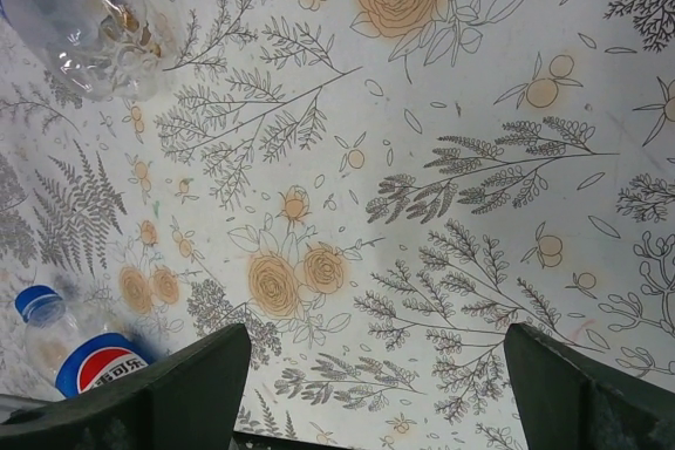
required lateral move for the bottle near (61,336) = left
